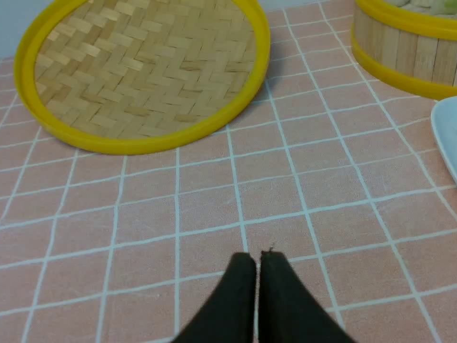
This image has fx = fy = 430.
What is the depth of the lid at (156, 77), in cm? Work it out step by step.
Physical size ≈ 23.4 cm
Opposite edges: (14, 77), (264, 77)
Apparent size = 264 - 14 = 250 px
Depth = focal length * physical size / apparent size = 430 * 23.4 / 250 = 40.2 cm
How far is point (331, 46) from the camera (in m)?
0.484
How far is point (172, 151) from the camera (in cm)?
37.3
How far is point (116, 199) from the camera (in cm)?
33.5
